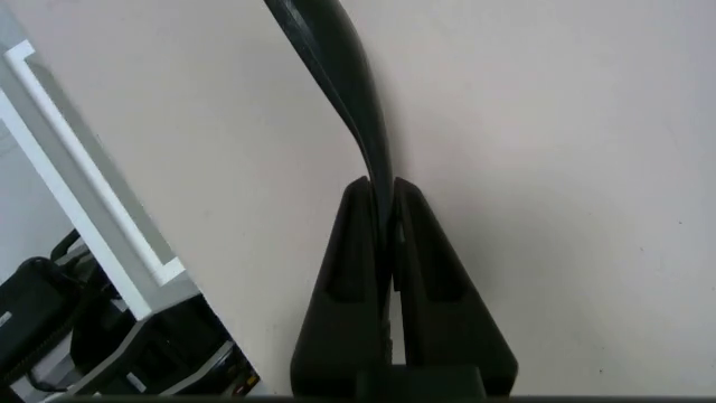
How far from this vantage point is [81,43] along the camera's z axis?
0.12 m

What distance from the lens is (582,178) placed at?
0.12m

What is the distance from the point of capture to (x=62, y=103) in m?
0.41

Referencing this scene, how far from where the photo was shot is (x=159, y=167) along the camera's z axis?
0.12m

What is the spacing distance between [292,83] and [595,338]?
0.422 feet

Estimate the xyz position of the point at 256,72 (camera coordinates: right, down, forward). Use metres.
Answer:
(-0.032, -0.043, 0.118)

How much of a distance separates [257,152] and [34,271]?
733 mm

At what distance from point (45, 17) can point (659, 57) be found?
0.681 ft

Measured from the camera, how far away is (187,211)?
0.379 feet

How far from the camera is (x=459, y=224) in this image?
0.385ft

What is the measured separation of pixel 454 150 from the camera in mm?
118

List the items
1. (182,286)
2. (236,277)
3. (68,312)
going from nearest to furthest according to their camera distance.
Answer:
(236,277) < (182,286) < (68,312)

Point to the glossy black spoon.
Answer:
(358, 112)

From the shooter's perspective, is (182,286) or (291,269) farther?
(182,286)

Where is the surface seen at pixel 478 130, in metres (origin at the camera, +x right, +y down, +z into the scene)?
(0.041, -0.024, 0.118)

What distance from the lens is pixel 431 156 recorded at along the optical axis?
118 mm

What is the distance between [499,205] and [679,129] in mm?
68

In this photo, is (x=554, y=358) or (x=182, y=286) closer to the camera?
(x=554, y=358)
